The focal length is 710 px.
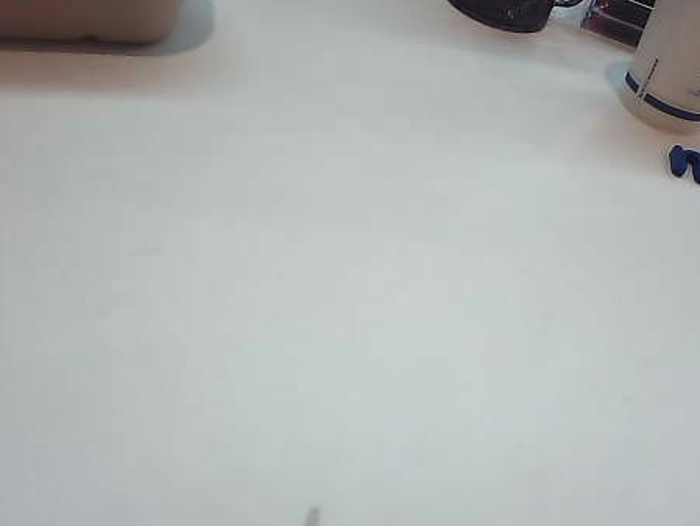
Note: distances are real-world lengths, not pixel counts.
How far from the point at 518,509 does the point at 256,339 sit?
0.313 ft

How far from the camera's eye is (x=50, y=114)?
0.29 metres

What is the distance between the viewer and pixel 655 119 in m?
0.40

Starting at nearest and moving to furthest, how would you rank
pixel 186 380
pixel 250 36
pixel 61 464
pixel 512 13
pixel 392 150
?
1. pixel 61 464
2. pixel 186 380
3. pixel 392 150
4. pixel 250 36
5. pixel 512 13

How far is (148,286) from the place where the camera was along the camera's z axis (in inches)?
9.20

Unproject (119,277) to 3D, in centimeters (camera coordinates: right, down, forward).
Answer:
(-7.4, 0.5, 23.4)

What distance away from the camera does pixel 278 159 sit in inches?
11.74

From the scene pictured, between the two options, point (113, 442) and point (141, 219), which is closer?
point (113, 442)

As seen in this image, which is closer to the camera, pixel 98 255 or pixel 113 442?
pixel 113 442

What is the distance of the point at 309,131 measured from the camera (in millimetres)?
319

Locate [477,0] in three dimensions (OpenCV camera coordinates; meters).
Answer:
(0.081, -0.165, 0.447)

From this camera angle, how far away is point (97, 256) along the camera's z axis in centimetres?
23.9

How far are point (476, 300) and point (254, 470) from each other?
0.11 meters

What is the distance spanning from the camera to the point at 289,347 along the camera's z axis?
0.750ft

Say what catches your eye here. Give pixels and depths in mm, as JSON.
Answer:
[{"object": "tray", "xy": [44, 0], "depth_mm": 299}]

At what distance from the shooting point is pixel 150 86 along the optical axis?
0.32 metres

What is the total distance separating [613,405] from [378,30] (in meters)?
0.26

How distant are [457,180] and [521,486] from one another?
15.1 cm
